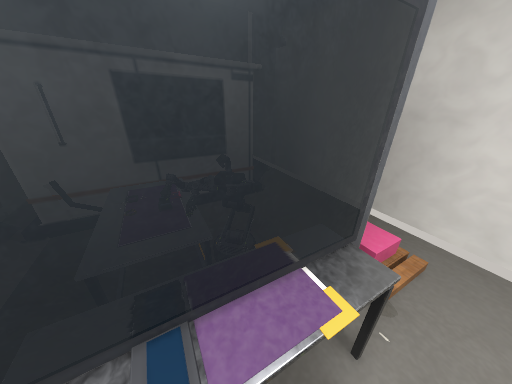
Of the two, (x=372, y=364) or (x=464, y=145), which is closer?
(x=372, y=364)

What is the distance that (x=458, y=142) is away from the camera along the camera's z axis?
2.396 m

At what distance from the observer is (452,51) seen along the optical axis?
2291 mm

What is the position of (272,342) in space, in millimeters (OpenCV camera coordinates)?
(69, 633, 769)

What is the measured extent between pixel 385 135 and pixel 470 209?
2.571m

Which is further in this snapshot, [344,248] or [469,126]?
[469,126]

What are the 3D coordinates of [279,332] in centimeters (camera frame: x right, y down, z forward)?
(10.3, 61.7, 80.4)

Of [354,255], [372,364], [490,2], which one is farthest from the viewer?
[490,2]

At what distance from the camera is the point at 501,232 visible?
2.227 metres

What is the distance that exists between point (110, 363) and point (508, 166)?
3.834m

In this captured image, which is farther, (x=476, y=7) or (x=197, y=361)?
(x=476, y=7)

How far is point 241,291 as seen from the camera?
3.060 feet

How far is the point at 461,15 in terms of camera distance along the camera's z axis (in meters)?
2.177

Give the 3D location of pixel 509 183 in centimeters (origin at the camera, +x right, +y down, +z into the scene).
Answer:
(291.8, -9.8, 210.7)

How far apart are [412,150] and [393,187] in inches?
25.89

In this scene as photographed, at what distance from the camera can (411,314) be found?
172.9 cm

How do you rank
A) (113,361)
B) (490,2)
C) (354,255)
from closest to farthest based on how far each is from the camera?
1. (113,361)
2. (354,255)
3. (490,2)

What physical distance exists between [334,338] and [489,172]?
8.881 feet

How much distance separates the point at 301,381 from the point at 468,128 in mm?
3328

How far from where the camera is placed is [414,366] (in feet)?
4.525

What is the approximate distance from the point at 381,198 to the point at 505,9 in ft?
8.275

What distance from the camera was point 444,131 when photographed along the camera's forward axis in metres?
2.490

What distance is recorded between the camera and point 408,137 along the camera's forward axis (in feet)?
9.354
